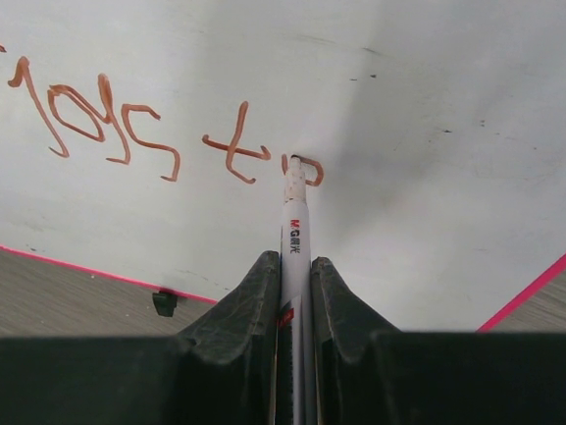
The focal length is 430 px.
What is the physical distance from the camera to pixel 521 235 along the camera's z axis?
18.3 centimetres

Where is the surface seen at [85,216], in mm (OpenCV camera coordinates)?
(-132, 3, 290)

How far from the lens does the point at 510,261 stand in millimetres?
202

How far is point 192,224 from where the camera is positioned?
261mm

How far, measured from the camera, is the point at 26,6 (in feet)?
0.509

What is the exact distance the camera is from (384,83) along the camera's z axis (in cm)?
13.9

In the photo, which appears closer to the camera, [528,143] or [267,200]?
[528,143]

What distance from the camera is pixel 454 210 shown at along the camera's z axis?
0.598ft

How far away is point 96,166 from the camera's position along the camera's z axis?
0.233 m

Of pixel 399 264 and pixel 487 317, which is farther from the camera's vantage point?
pixel 487 317

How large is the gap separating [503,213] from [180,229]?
0.184 m

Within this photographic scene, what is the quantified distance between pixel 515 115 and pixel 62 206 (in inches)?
10.67

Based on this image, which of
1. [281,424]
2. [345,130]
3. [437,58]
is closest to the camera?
[281,424]

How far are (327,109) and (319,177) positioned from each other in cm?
4.1

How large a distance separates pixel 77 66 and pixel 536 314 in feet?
1.226

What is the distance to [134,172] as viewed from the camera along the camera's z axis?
0.749 feet

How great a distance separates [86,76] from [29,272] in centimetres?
32.4

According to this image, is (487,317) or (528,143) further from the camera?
(487,317)

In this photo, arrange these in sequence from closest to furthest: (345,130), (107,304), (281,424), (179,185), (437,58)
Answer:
1. (281,424)
2. (437,58)
3. (345,130)
4. (179,185)
5. (107,304)

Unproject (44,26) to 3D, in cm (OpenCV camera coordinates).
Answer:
(-8.8, -6.9, 16.1)

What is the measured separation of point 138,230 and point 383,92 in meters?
0.201

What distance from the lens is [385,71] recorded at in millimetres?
134

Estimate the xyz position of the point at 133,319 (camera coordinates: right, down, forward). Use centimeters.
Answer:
(-14.4, 10.3, 41.7)
